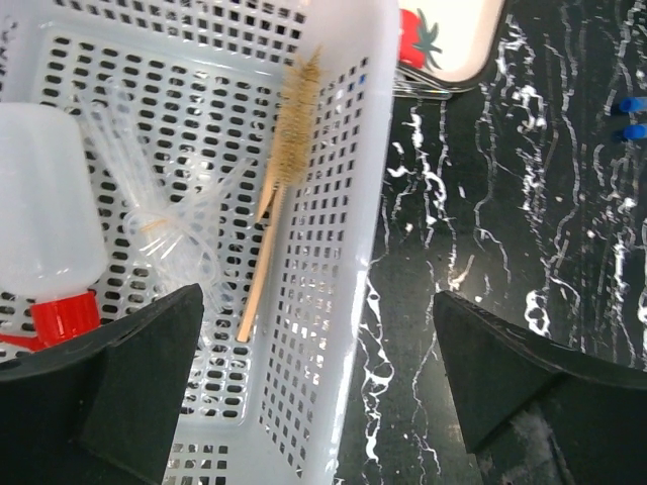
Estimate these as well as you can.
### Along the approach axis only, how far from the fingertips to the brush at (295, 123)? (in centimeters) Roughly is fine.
Approx. 16 centimeters.

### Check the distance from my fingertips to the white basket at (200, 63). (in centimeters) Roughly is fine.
Approx. 23 centimeters.

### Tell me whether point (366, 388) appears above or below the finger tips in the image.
Below.

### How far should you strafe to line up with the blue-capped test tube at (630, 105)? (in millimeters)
296 millimeters right.

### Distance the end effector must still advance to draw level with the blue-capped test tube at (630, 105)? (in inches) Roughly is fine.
Approx. 11 inches.

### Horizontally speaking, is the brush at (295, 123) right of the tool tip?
No.

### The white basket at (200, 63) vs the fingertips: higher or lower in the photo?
Higher.

